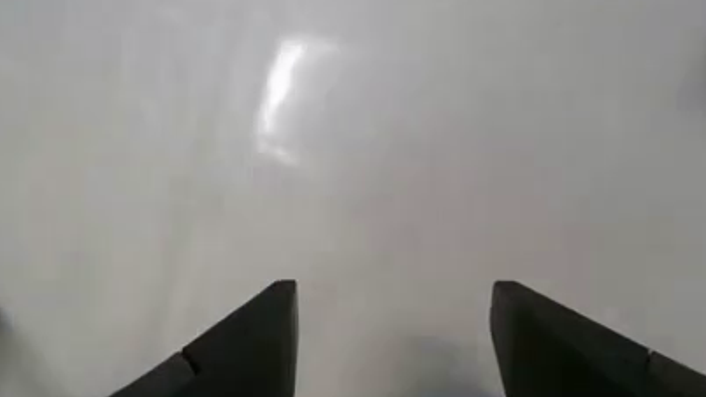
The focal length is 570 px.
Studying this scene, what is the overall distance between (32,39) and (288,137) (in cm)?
15.6

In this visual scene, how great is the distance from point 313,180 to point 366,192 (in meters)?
0.029

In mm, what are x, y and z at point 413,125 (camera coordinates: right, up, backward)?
(32, 39, -305)

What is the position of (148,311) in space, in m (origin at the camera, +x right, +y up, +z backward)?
(-0.118, -0.065, -0.323)

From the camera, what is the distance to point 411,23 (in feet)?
0.986

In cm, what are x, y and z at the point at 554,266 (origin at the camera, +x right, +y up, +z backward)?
(10.7, -3.6, -30.6)

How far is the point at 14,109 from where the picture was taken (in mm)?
319

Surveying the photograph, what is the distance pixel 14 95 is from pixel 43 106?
0.018 m

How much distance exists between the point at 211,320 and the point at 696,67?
0.955ft

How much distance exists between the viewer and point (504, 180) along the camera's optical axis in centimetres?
30.4

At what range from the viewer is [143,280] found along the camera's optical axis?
32.2 cm

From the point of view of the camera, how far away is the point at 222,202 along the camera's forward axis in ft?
1.035

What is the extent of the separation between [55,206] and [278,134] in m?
0.137

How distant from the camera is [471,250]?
30.8 centimetres

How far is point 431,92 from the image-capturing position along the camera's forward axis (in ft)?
0.993

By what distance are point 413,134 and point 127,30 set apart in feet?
0.549

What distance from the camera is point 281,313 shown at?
0.089m

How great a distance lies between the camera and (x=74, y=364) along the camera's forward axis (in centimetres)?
32.8
